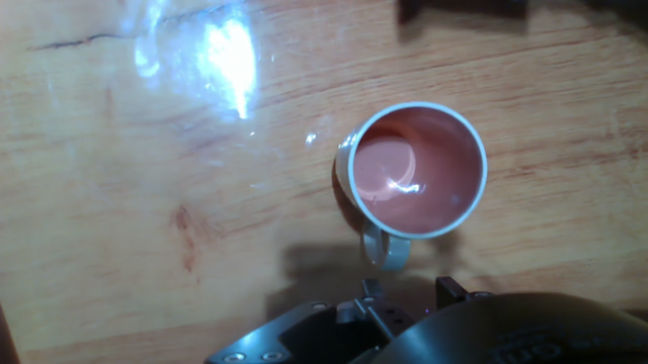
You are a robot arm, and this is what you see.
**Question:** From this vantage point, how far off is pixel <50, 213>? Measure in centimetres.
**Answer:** 33.1

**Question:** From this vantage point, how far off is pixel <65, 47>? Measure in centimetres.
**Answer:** 32.4

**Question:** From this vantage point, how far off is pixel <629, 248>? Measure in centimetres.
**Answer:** 41.2

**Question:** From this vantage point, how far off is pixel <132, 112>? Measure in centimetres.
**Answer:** 33.5

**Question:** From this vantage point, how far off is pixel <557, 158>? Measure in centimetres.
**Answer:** 39.2

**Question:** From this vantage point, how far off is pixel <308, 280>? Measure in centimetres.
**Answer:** 36.6

